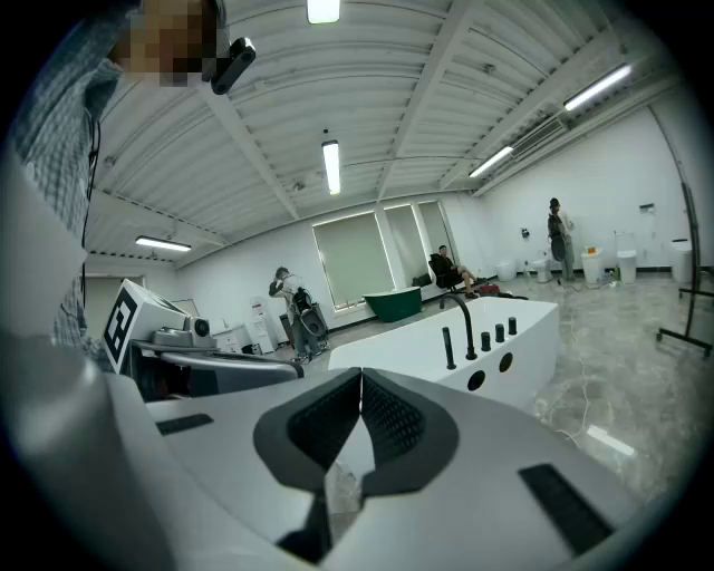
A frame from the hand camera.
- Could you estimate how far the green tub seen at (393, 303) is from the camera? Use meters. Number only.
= 3.33
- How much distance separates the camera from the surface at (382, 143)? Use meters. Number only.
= 2.10
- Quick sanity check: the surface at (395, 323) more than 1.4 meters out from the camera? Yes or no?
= yes
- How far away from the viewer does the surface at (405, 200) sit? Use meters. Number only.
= 4.10
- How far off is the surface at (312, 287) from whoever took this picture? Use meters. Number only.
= 3.86
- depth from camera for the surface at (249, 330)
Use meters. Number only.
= 3.64
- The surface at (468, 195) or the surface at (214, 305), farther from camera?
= surface at (468, 195)
